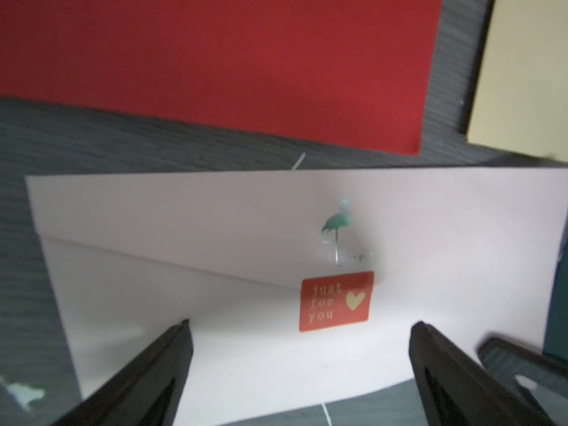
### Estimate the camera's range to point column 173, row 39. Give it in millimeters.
That's 73 millimeters.

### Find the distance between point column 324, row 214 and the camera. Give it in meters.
Roughly 0.100 meters from the viewpoint.

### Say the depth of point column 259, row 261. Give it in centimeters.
Approximately 9.9 centimeters.

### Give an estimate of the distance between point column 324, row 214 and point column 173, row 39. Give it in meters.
It comes to 0.077 meters.

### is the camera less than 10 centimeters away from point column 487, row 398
yes

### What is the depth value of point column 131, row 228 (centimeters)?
About 8.6 centimeters.

